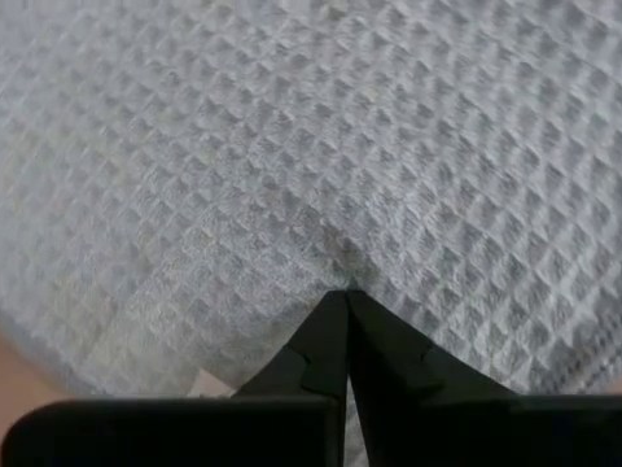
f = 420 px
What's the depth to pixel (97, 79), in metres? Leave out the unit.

0.121

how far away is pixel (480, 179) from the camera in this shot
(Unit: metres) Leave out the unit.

0.104

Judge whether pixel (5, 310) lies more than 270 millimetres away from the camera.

no

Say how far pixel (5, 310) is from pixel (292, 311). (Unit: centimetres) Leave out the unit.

8.4

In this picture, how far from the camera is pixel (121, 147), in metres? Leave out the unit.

0.119

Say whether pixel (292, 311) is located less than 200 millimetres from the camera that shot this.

yes

